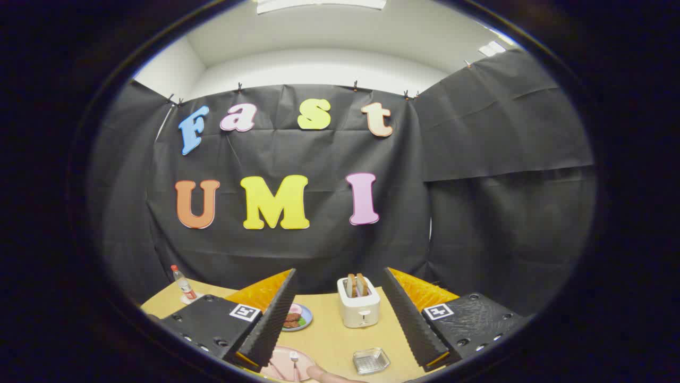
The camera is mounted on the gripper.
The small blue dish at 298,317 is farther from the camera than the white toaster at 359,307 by 6.0 cm.
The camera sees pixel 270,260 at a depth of 72.6 cm.
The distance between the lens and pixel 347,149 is 84.6 cm.
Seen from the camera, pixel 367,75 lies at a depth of 86.7 cm.
